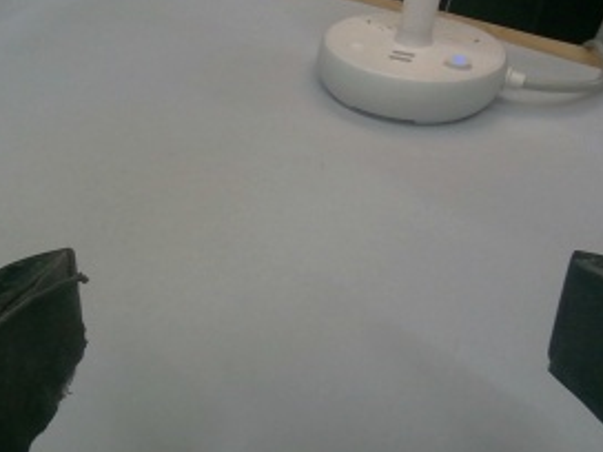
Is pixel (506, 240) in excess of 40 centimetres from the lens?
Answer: No
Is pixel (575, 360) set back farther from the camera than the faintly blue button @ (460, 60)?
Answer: No
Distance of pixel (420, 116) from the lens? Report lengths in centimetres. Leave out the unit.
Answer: 28.9
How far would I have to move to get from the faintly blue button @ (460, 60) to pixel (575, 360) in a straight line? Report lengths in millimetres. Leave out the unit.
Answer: 246
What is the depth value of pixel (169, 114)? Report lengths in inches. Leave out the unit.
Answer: 11.5
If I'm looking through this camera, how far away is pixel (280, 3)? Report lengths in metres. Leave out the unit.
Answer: 0.460
